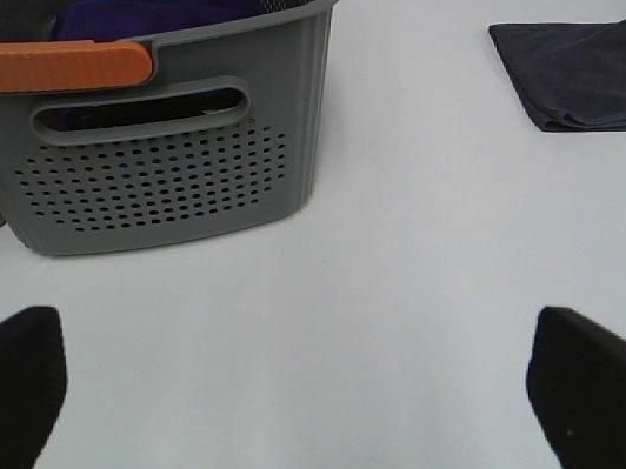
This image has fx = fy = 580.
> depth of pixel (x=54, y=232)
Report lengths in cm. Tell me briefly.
In this image, the depth of pixel (x=54, y=232) is roughly 37.0 centimetres.
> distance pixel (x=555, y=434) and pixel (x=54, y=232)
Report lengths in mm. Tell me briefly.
The direct distance between pixel (x=555, y=434) and pixel (x=54, y=232) works out to 332 millimetres.
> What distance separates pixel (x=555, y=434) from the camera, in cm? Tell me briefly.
Along the camera's viewing axis, pixel (x=555, y=434) is 11.6 centimetres out.
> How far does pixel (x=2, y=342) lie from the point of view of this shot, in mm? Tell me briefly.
The estimated depth of pixel (x=2, y=342) from the camera is 98 millimetres.
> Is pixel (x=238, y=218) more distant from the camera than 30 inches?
no
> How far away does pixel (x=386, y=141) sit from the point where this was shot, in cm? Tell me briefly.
The camera is separated from pixel (x=386, y=141) by 47.2 centimetres.
